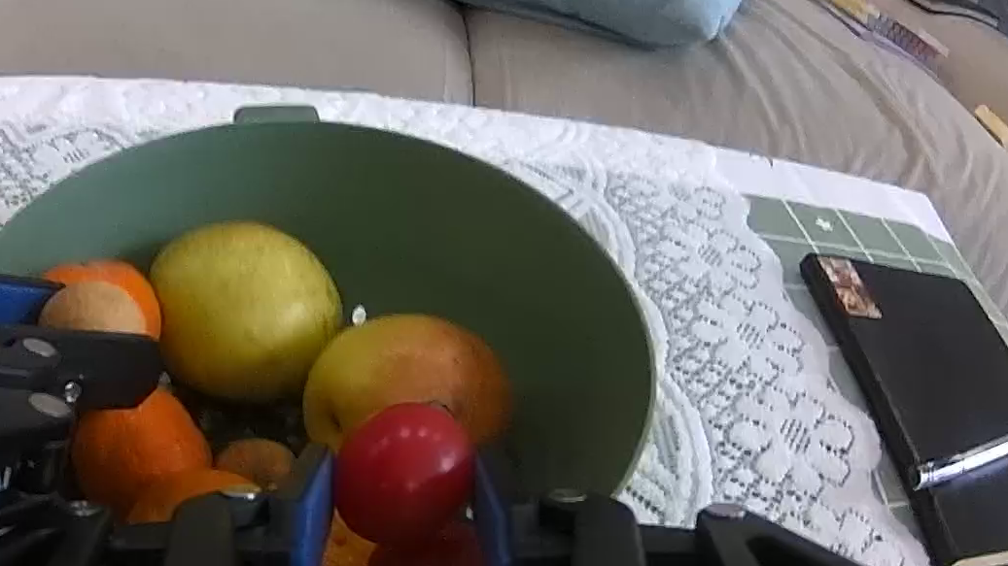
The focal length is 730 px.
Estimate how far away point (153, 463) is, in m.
0.193
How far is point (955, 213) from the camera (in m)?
0.566
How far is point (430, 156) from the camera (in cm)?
26.2
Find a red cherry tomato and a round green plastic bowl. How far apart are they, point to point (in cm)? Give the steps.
Red cherry tomato: at (406, 469), depth ≈ 13.2 cm
Round green plastic bowl: at (412, 224), depth ≈ 27.1 cm
Difference in the image plane ≈ 5.7 cm
Depth difference = 27.1 − 13.2 = 13.9 cm
Distance = √(difference in the image plane² + depth difference²) = √(5.7² + 13.9²) = 15.0 cm
